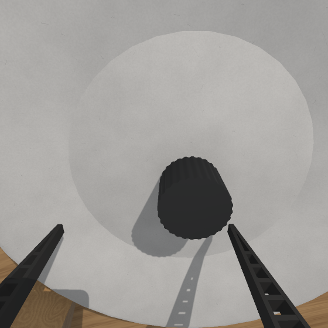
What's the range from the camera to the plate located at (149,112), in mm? 119 millimeters from the camera.
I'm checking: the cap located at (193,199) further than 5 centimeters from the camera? Yep
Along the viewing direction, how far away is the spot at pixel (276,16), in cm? 9.6 centimeters from the camera.
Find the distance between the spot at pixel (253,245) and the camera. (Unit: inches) That's 6.1 inches.
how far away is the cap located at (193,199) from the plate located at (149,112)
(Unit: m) That's roughly 0.055 meters.
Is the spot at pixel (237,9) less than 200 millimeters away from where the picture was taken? Yep
